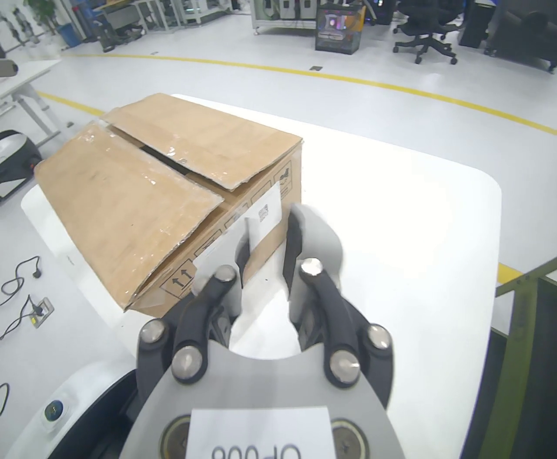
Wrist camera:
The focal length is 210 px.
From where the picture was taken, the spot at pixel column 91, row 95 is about 2.42 m away.
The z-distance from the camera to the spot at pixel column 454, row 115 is 1.49 m.
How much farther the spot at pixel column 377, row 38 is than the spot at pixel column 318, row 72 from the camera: 0.43 m.
